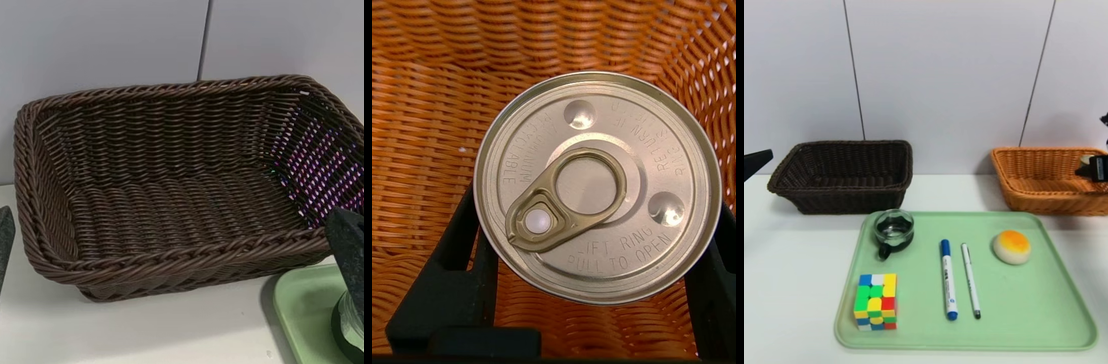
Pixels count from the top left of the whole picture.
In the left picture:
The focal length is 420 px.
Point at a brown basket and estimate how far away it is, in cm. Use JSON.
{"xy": [175, 259], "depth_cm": 28.0}
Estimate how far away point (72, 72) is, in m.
0.371
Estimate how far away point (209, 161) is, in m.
0.452
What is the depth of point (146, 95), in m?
0.385
